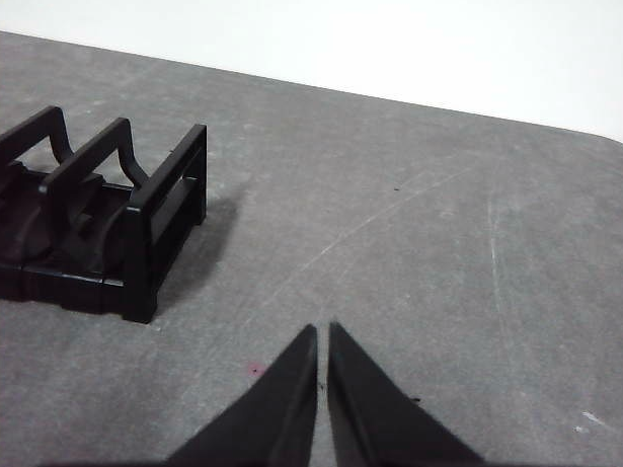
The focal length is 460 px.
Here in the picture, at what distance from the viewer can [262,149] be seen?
1.608ft

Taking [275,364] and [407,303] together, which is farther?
[407,303]

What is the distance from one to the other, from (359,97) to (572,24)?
0.990 ft

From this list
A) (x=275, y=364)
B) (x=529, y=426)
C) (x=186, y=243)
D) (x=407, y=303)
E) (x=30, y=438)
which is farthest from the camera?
(x=186, y=243)

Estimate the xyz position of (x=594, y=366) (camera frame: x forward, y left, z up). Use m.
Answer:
(0.292, -0.182, -0.085)

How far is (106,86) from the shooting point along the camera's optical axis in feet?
1.86

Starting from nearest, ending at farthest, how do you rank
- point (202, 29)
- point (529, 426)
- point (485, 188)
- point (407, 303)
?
point (529, 426) → point (407, 303) → point (485, 188) → point (202, 29)

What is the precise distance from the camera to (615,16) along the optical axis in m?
0.60

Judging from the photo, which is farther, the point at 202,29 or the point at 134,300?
the point at 202,29

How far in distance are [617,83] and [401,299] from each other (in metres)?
0.56

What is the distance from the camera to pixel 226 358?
0.849 ft

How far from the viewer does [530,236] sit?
16.44 inches

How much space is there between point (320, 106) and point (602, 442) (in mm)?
498

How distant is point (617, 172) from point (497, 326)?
16.08 inches

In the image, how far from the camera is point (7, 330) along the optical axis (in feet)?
0.83

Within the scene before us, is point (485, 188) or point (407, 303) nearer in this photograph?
point (407, 303)

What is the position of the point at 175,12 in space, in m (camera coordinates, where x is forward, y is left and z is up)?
(0.661, 0.195, 0.318)

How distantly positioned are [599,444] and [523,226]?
226mm

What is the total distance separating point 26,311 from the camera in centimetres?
26.6

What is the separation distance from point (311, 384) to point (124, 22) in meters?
0.72

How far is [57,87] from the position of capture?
1.777ft

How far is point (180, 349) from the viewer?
0.850 ft

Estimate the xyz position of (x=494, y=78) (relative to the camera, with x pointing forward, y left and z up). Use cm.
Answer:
(65.8, -26.6, 22.5)
